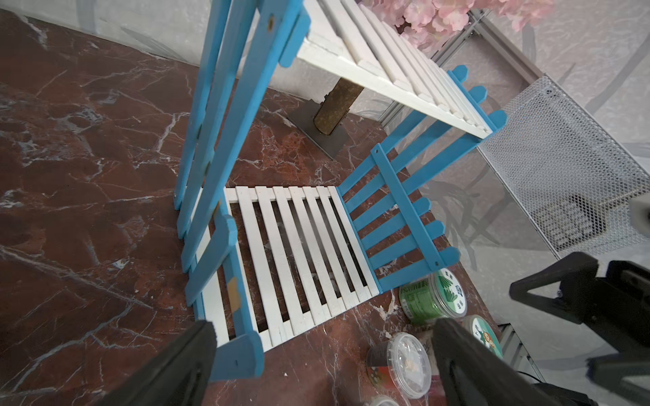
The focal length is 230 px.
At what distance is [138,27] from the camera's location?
39.9 cm

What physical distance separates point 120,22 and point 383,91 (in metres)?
0.507

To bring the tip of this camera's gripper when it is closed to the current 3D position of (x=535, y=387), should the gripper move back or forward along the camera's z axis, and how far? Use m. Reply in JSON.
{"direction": "back", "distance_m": 0.035}

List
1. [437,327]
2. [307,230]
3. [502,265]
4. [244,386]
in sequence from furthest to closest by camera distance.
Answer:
[502,265]
[307,230]
[244,386]
[437,327]

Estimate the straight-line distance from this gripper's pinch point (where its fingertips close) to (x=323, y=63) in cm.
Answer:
11.1

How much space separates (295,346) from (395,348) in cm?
13.3

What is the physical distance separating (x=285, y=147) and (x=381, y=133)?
0.440 m

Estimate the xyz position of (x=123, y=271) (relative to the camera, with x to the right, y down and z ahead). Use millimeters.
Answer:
(-210, 68, 239)

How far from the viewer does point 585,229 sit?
1.538 ft

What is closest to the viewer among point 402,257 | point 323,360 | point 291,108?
point 323,360

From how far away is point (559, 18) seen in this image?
54.3 cm

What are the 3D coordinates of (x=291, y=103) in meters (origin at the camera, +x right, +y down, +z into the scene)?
(-0.082, -0.234, 0.576)

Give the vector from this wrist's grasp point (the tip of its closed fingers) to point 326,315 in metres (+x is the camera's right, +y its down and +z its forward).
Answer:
(0.004, 0.102, 0.230)

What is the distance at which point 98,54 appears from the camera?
1.130 feet

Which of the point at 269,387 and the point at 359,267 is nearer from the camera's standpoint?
the point at 269,387

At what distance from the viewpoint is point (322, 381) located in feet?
0.965

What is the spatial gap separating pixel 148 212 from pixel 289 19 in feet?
0.947

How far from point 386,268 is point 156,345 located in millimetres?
381

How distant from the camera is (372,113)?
855 millimetres

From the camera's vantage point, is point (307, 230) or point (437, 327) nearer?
point (437, 327)

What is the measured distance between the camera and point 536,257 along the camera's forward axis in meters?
0.591

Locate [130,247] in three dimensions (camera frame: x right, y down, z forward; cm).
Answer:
(-21.4, 4.7, 25.3)

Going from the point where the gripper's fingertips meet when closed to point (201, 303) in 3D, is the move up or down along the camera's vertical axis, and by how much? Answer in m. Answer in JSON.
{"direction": "down", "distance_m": 0.052}

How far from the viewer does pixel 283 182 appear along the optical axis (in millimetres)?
427

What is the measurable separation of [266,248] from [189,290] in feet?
0.376

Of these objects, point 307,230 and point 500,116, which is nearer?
point 500,116

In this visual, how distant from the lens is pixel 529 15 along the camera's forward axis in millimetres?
371
